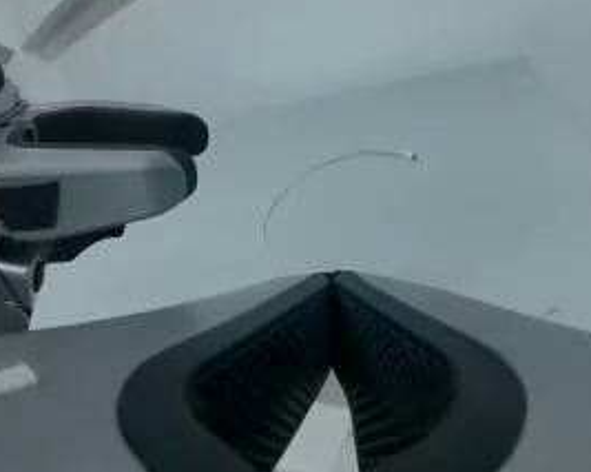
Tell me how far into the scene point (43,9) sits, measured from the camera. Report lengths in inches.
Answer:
50.2 inches.
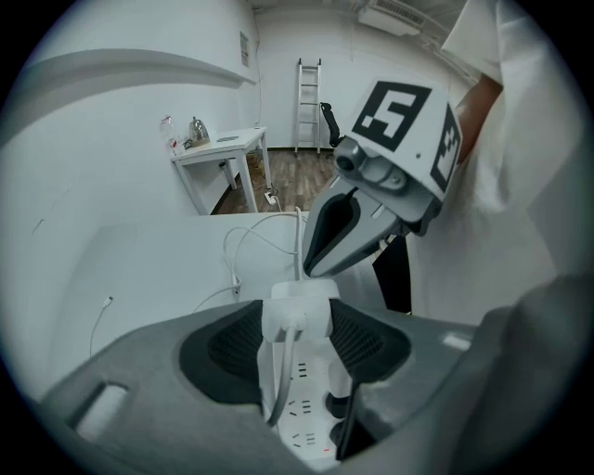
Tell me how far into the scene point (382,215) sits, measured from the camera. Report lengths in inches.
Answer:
4.0 inches.
